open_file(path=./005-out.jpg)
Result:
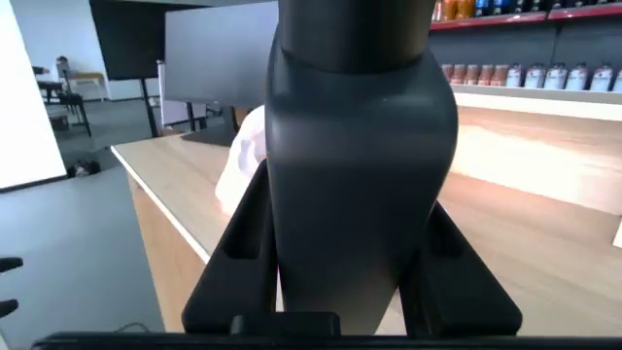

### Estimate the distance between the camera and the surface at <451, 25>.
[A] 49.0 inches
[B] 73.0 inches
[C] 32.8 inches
B

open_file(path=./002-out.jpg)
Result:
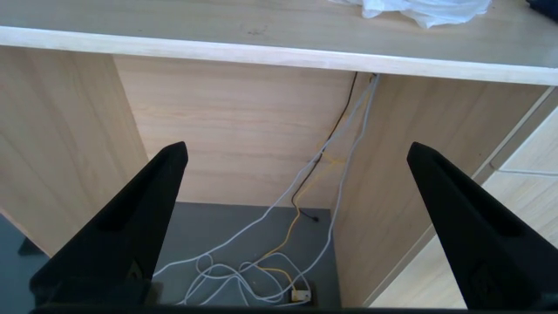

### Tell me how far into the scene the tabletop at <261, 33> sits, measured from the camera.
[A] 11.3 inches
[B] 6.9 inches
A

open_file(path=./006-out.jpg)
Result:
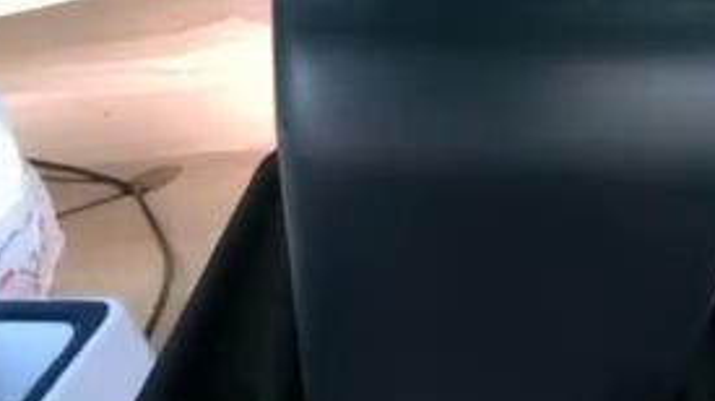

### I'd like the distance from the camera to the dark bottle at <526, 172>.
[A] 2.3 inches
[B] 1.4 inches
A

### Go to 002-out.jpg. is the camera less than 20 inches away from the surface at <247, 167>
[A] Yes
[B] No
B

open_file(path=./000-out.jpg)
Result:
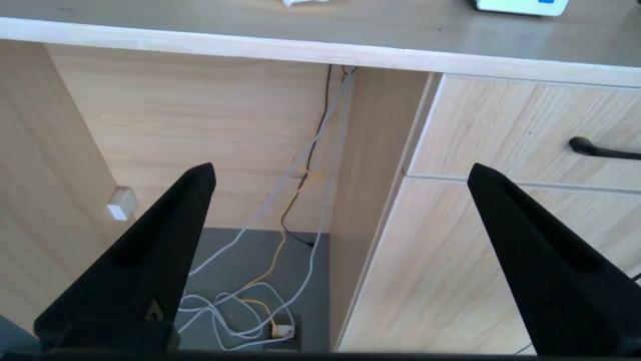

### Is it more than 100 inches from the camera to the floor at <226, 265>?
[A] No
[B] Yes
A

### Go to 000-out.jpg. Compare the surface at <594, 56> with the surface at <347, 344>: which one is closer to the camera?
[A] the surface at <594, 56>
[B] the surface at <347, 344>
A

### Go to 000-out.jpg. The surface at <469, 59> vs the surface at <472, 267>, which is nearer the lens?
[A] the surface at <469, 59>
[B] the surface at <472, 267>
A

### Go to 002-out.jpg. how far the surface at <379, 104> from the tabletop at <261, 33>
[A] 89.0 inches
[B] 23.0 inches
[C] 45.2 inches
B

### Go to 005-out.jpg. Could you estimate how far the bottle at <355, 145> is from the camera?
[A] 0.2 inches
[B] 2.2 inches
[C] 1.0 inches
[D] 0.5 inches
B

